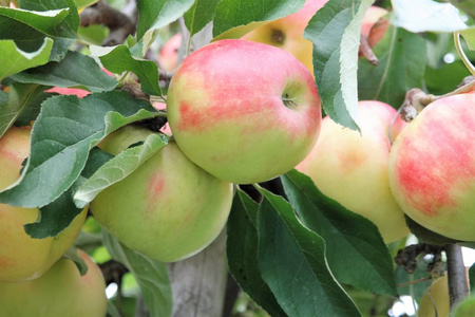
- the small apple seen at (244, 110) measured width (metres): 0.069
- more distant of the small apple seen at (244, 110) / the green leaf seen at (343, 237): green leaf
